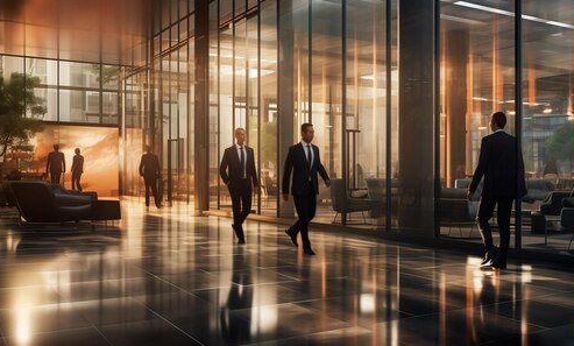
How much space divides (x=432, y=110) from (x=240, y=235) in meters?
3.81

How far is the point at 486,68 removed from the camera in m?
8.88

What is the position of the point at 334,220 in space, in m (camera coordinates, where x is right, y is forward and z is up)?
(0.99, 12.25, -0.99)

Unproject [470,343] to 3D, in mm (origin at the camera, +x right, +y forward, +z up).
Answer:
(1239, 3955, -1145)

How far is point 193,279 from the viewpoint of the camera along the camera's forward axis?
6471mm

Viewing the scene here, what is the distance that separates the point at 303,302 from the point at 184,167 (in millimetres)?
15712

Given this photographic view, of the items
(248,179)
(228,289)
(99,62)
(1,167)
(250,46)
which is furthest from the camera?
(99,62)

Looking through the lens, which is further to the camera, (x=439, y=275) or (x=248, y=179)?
(x=248, y=179)

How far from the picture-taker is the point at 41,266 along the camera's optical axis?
24.4ft

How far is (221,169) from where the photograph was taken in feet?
29.3

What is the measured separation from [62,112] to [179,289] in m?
22.9

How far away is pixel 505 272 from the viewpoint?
6987mm

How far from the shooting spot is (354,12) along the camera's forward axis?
37.8 ft

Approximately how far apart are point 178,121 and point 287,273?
1525 centimetres

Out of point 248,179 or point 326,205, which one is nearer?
point 248,179

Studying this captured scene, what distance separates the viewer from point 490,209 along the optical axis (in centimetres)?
726

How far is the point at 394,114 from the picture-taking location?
34.7 ft

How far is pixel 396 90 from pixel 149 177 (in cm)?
1001

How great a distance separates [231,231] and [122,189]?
16.7m

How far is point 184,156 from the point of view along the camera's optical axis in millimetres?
20577

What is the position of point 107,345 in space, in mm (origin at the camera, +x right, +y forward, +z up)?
(-1174, 3958, -1130)

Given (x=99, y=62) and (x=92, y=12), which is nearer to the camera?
(x=92, y=12)

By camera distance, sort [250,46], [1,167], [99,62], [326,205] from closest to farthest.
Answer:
[326,205]
[250,46]
[1,167]
[99,62]
